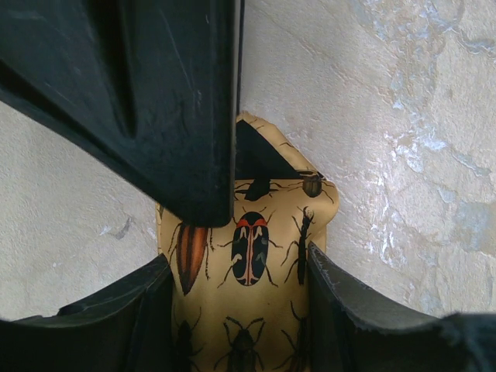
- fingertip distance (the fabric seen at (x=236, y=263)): 4.4 centimetres
